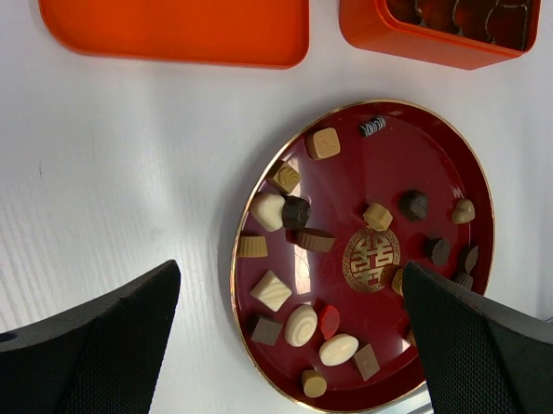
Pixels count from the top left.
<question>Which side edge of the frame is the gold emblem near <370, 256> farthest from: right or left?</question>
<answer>left</answer>
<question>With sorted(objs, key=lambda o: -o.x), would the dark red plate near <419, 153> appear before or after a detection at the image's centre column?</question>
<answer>before</answer>
